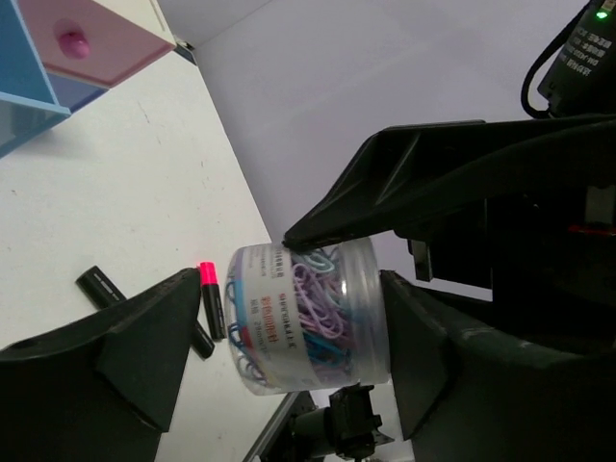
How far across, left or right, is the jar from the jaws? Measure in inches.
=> The lateral offset of the jar from the gripper fingertips is 0.3in right.
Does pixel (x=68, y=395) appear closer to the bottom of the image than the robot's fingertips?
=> Yes.
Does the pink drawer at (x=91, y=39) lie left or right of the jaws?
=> To line up with the pink drawer, the gripper must shift left.
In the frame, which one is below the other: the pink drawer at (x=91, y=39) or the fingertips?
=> In the frame, the fingertips are below the pink drawer at (x=91, y=39).
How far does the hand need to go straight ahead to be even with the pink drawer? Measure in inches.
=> The fingertips would come level with the pink drawer after a forward move of 8.3in.
